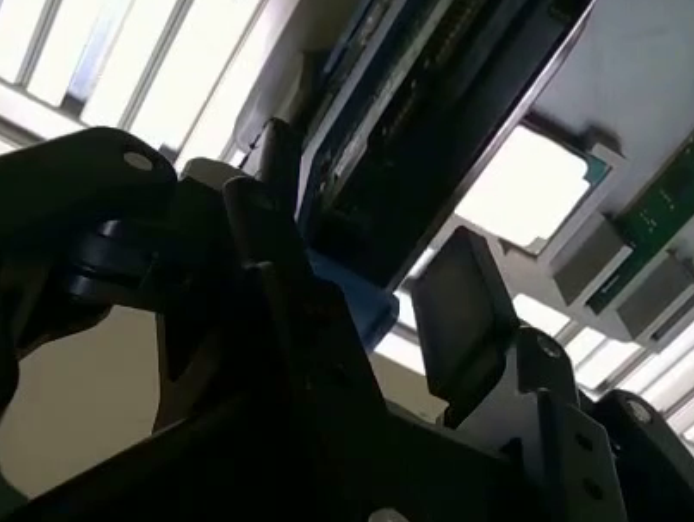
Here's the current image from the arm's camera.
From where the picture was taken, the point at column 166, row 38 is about 25 centimeters away.
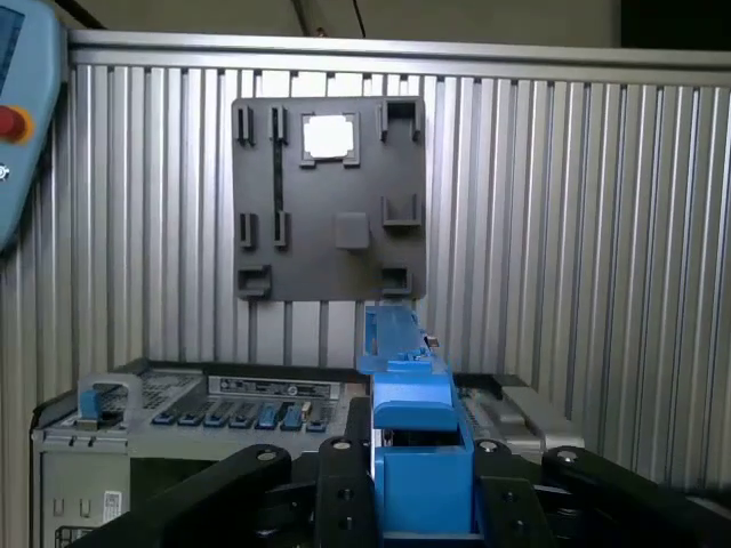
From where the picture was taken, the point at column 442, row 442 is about 12 centimeters away.
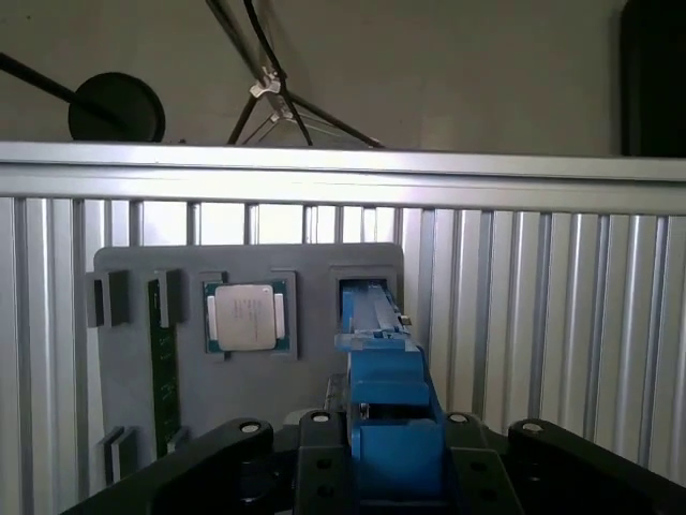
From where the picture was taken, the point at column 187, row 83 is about 109 centimeters away.
